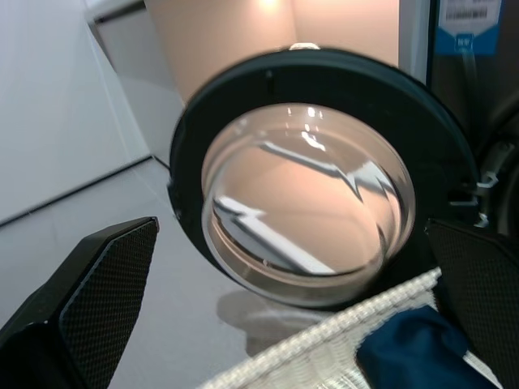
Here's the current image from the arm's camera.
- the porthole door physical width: 41 cm.
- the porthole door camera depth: 39 cm.
